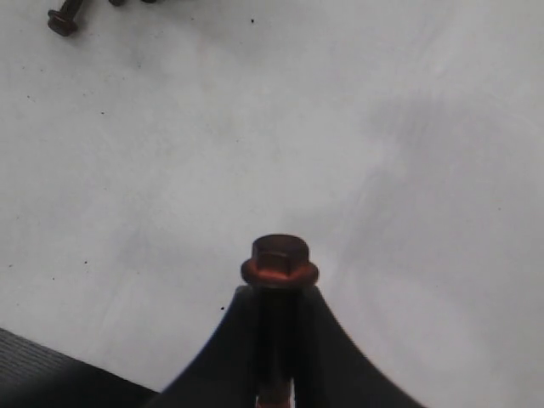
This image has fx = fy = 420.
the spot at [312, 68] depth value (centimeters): 32.8
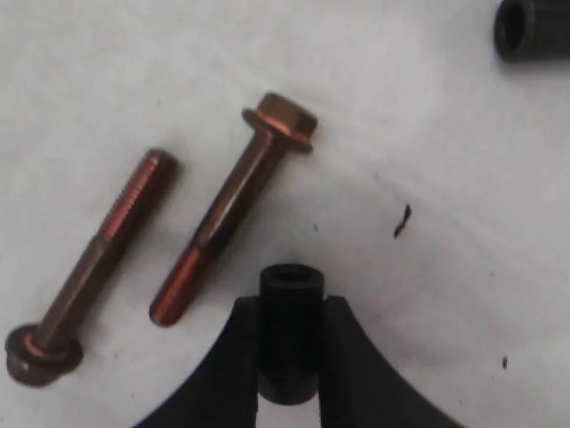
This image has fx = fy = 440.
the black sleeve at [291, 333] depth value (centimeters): 10.7
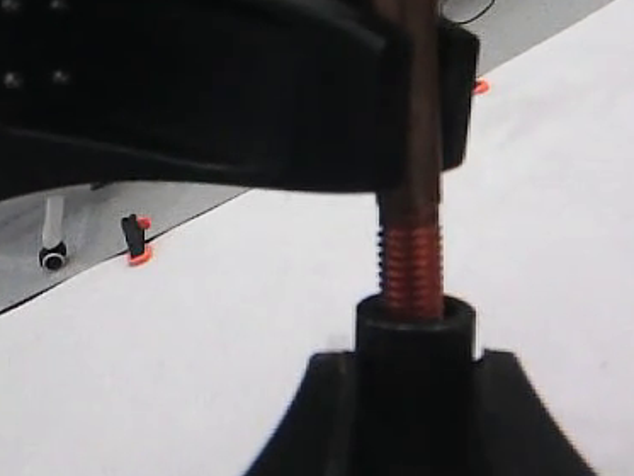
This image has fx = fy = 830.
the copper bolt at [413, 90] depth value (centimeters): 10.4
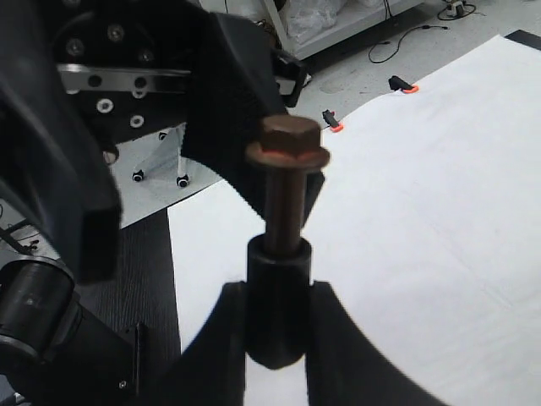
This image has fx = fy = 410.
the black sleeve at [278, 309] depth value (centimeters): 10.2
